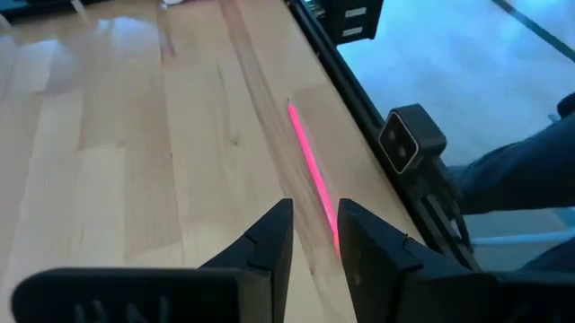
Along the line the hand is pointing, how far ahead of the fingertips does the pencil at pixel [312, 169] lie? Answer: 15.9 cm
